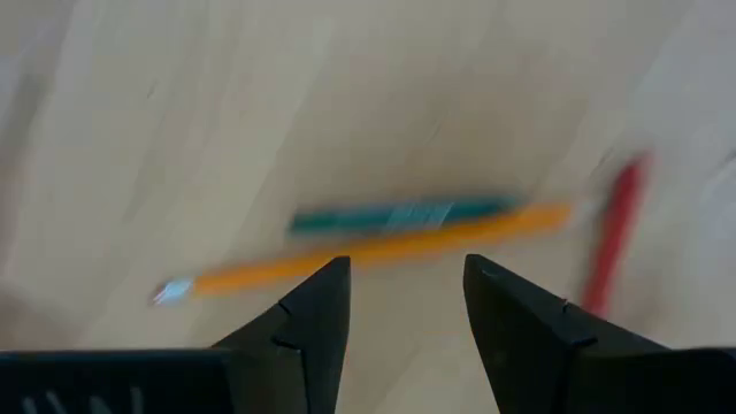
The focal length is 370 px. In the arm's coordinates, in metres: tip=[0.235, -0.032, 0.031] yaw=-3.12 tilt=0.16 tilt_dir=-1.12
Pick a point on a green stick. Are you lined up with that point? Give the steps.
Green stick: at (403, 215)
Where the gripper would land: (404, 236)
Gap right in the picture ≈ -0.001 m
Gap up in the picture ≈ 0.008 m
Picture right, in the arm's axes = (cos(yaw), sin(yaw)) = (cos(-3.12), sin(-3.12)) = (-1.000, -0.022)
Picture up, in the arm's axes = (-sin(yaw), cos(yaw)) = (0.022, -1.000)
Move = gap right · picture right + gap up · picture up = -0.001 · (-1.000, -0.022) + 0.008 · (0.022, -1.000) = (0.001, -0.008) m
Target = tip + move = (0.235, -0.032) + (0.001, -0.008) = (0.236, -0.040) m
Length of the move = √(0.001² + (-0.008)²) = 0.008 m
Lined up (within 0.02 m)? 0.008 < 0.02, so yes
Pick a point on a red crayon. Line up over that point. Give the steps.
Red crayon: at (614, 224)
Where the gripper would land: (404, 236)
Gap right in the picture ≈ 0.082 m
Gap up in the picture ≈ 0.005 m
Picture right, in the arm's axes = (cos(yaw), sin(yaw)) = (cos(-3.12), sin(-3.12)) = (-1.000, -0.022)
Picture up, in the arm's axes = (-sin(yaw), cos(yaw)) = (0.022, -1.000)
Move = gap right · picture right + gap up · picture up = 0.082 · (-1.000, -0.022) + 0.005 · (0.022, -1.000) = (-0.082, -0.007) m
Target = tip + move = (0.235, -0.032) + (-0.082, -0.007) = (0.153, -0.039) m
Length of the move = √((-0.082)² + (-0.007)²) = 0.082 m
Already lined up (within 0.02 m)? 0.082 ≥ 0.02, so no
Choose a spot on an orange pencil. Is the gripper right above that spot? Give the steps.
Orange pencil: at (369, 248)
Where the gripper would land: (404, 236)
Gap right in the picture ≈ -0.014 m
Gap up in the picture ≈ -0.007 m
Picture right, in the arm's axes = (cos(yaw), sin(yaw)) = (cos(-3.12), sin(-3.12)) = (-1.000, -0.022)
Picture up, in the arm's axes = (-sin(yaw), cos(yaw)) = (0.022, -1.000)
Move = gap right · picture right + gap up · picture up = -0.014 · (-1.000, -0.022) + (-0.007) · (0.022, -1.000) = (0.014, 0.007) m
Target = tip + move = (0.235, -0.032) + (0.014, 0.007) = (0.249, -0.025) m
Length of the move = √(0.014² + 0.007²) = 0.016 m
Lined up (within 0.02 m)? 0.016 < 0.02, so yes
